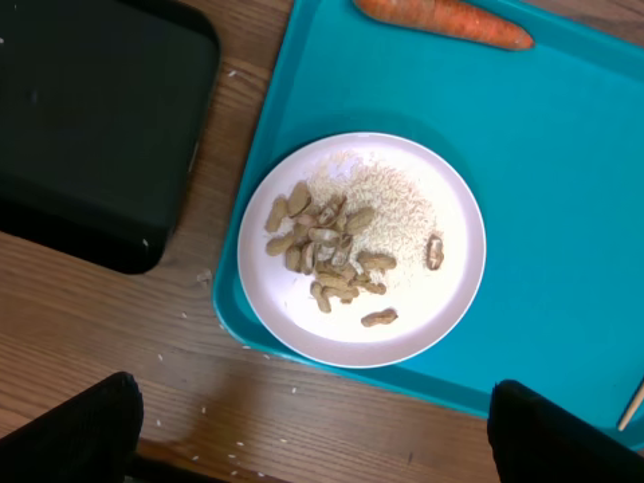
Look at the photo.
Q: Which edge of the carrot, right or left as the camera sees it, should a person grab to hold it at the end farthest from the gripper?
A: Right
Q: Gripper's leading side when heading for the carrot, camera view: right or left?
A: Right
